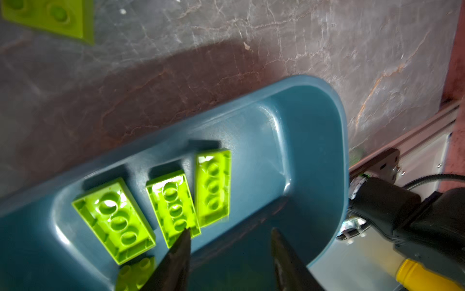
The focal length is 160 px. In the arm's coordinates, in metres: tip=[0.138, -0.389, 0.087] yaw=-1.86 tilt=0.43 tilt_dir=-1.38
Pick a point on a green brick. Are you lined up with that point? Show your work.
Green brick: at (109, 209)
Going straight down, the gripper lands at: (205, 189)
Error right in the picture ≈ -0.075 m
Error up in the picture ≈ -0.005 m
Picture right, in the arm's axes = (cos(yaw), sin(yaw)) = (cos(-1.86), sin(-1.86)) = (-0.285, -0.958)
Picture up, in the arm's axes = (-sin(yaw), cos(yaw)) = (0.958, -0.285)
Move = error right · picture right + error up · picture up = -0.075 · (-0.285, -0.958) + (-0.005) · (0.958, -0.285) = (0.017, 0.073) m
Target = tip + move = (0.138, -0.389) + (0.017, 0.073) = (0.155, -0.316) m
Length of the move = √(0.017² + 0.073²) = 0.075 m
Lined up (within 0.02 m)? 0.075 ≥ 0.02, so no
